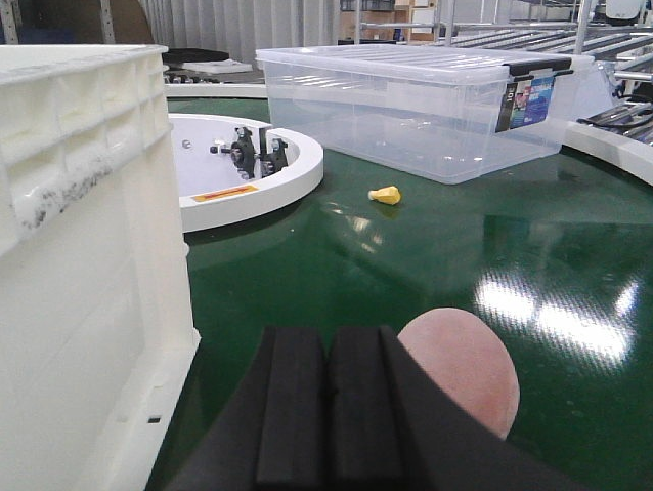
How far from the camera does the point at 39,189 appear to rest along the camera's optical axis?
19.5 cm

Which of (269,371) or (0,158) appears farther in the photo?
(0,158)

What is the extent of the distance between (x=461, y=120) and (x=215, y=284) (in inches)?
17.43

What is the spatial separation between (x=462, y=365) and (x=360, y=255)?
27.3 cm

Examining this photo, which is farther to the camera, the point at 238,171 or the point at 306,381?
the point at 238,171

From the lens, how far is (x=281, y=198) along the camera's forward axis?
2.213 ft

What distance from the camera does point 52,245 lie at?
21.9 centimetres

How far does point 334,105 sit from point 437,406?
0.93 meters

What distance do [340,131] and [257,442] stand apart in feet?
3.04

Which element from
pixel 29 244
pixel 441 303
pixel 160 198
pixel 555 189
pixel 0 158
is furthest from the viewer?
pixel 555 189

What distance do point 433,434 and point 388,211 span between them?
614 millimetres

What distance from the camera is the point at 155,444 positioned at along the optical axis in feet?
1.00

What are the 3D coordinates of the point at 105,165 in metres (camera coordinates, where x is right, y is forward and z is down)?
(-0.110, 0.252, -0.040)

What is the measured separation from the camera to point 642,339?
42.0cm

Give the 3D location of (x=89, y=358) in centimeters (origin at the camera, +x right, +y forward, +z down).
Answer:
(-12.1, 26.1, 5.7)

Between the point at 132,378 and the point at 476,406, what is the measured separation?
0.679ft

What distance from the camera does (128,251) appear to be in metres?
0.30

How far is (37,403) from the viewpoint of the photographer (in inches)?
8.41

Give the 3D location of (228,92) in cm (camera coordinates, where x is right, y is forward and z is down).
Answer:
(-32.8, 168.8, -51.3)

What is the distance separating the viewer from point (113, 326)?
0.29 meters

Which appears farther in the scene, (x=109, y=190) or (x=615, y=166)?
(x=615, y=166)

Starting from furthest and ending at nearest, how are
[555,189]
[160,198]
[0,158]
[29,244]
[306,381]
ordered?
[555,189], [160,198], [29,244], [0,158], [306,381]

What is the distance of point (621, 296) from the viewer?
18.94 inches
